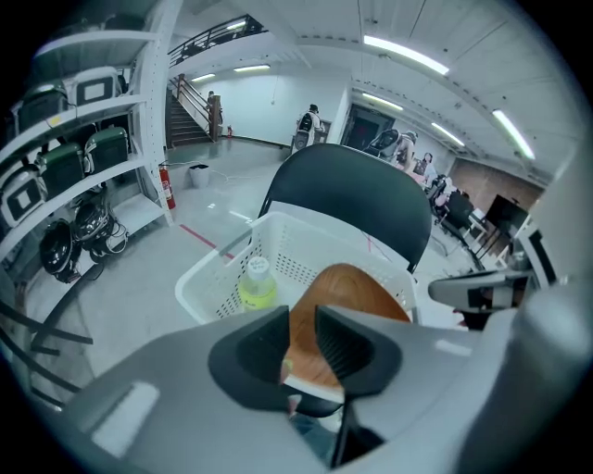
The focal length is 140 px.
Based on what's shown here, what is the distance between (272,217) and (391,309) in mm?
308

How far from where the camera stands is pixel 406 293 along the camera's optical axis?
9.23 inches

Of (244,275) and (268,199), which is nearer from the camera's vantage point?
(244,275)

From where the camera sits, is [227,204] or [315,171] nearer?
[315,171]

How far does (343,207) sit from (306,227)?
4.49 inches

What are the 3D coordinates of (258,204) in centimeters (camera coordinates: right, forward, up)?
(-48.7, 151.4, 37.3)

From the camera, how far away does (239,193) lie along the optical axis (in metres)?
1.63

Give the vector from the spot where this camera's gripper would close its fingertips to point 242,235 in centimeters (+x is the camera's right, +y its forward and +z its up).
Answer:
(-11.1, 12.4, 5.6)

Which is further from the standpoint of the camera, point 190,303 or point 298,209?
point 298,209

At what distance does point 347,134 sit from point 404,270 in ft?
22.16

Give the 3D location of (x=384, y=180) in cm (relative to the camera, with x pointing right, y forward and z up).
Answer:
(20.3, 29.7, 13.7)

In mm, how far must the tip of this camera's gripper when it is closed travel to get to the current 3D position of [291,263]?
270

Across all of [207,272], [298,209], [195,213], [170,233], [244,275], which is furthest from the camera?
[195,213]

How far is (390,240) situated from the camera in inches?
12.42

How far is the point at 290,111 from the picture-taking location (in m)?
3.07

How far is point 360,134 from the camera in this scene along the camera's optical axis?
4885 mm

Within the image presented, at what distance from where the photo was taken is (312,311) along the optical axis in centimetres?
29.3

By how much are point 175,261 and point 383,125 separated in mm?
7086

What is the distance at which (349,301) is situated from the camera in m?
0.30

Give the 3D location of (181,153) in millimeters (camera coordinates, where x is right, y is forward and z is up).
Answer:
(-2418, 2039, 1695)

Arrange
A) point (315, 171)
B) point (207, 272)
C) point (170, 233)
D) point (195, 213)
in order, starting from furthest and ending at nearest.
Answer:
point (195, 213) > point (170, 233) > point (315, 171) > point (207, 272)

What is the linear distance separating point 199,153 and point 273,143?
2.21 meters

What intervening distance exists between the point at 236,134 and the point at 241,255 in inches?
212.37

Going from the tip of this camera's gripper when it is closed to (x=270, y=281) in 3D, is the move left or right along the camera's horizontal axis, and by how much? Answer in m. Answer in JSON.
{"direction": "left", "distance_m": 0.055}

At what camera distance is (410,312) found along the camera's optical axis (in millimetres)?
199

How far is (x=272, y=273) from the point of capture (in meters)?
0.41

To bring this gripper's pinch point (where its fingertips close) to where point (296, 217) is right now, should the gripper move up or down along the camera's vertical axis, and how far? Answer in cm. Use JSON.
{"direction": "up", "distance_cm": 10.8}
